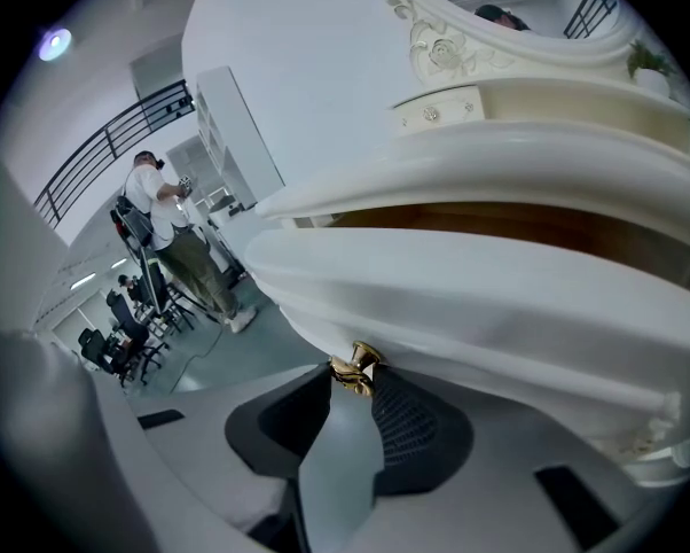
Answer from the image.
I'd like the distance from the camera to the surface at (x=365, y=428). In metres, please. Answer in JSON.
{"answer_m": 0.511}

How far is the surface at (x=216, y=319) located from the surface at (x=269, y=304)? In metres, please. Answer in JSON.
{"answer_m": 0.819}

what depth is the surface at (x=206, y=344) at
In metres, please. Answer in JSON.
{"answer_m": 1.376}

I need to know which of the surface at (x=257, y=197) and the surface at (x=269, y=304) is farther from the camera. Answer in JSON.
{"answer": "surface at (x=269, y=304)"}

Tell me the distance between the camera and the surface at (x=283, y=180). In metres, please. Answer in JSON.
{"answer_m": 1.185}

Is distance camera to the surface at (x=216, y=319) smaller than 0.9 meters? Answer in JSON.
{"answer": false}

Looking at this photo, what's the depth of the surface at (x=249, y=218)? In metres, please. Answer in JSON.
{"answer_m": 1.127}

